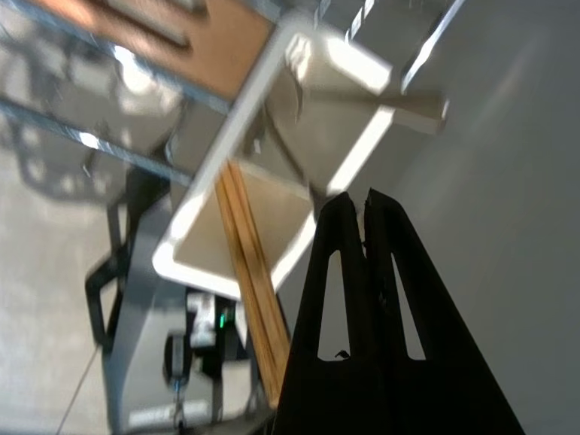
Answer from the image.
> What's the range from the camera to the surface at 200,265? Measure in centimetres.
29.2 cm
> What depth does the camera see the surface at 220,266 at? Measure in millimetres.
301 mm
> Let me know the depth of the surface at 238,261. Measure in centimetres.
30.2 cm
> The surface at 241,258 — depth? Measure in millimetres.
302 mm
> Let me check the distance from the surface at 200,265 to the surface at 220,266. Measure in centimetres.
1.3 cm
